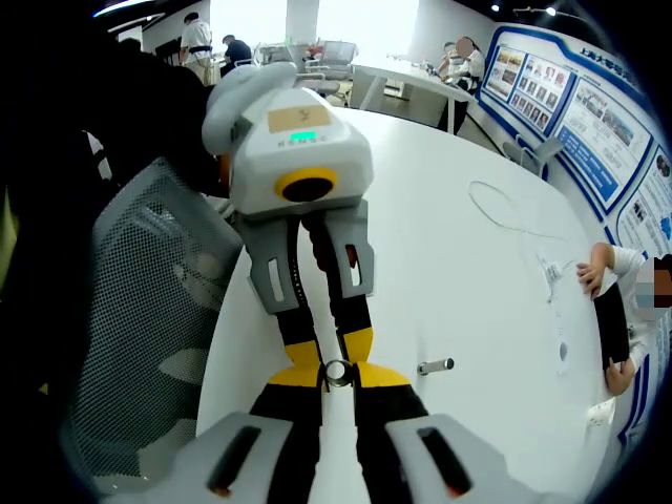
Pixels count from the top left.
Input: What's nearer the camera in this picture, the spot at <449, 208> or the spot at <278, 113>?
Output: spot at <278, 113>
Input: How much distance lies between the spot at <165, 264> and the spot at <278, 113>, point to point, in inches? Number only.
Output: 8.0
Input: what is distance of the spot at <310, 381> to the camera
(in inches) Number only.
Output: 3.3
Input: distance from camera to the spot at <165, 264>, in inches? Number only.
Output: 7.2
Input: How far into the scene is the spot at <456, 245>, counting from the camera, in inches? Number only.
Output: 13.0
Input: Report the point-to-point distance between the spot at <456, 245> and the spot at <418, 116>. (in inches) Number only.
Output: 112.0
